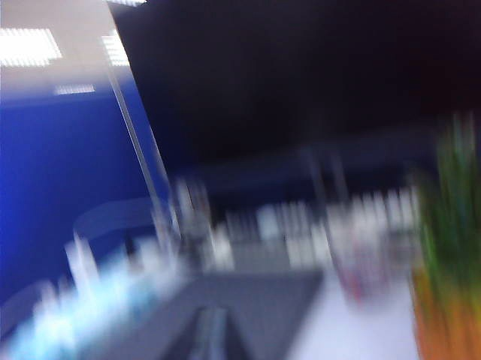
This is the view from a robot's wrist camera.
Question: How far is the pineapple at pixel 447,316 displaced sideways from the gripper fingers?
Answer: 172 mm to the right

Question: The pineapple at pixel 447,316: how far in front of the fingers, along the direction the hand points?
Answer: 121 mm

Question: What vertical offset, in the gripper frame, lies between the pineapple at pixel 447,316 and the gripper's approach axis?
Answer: 160 mm down

